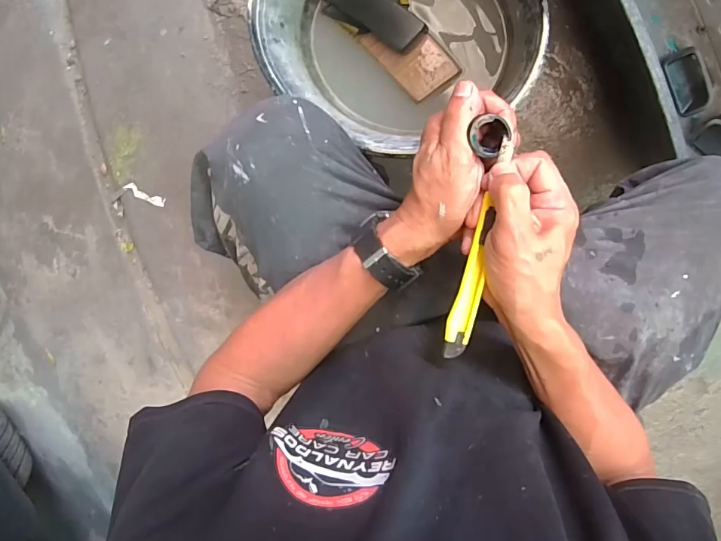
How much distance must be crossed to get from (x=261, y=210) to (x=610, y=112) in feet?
1.890

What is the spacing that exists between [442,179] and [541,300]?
10.7 centimetres

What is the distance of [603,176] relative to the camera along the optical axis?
675 millimetres

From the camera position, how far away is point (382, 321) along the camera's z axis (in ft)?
1.413

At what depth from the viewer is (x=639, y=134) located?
0.596 metres

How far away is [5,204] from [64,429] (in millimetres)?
723

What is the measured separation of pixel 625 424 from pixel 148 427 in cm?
39.7

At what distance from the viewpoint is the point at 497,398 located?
0.337 meters

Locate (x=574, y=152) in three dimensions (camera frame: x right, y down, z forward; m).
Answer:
(0.345, -0.197, 0.680)

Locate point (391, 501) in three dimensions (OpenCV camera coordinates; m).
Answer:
(0.017, 0.135, 0.248)

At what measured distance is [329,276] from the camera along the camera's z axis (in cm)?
36.4

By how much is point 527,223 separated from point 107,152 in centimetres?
84.4

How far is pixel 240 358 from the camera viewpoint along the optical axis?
14.76 inches

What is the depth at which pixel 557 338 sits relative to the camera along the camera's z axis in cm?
31.2

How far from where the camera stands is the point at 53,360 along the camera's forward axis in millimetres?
1051

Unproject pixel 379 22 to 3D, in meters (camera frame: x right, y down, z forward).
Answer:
(0.021, -0.312, 0.521)

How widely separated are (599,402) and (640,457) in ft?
0.261

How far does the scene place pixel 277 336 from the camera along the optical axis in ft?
1.220

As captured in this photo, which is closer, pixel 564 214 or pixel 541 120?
pixel 564 214
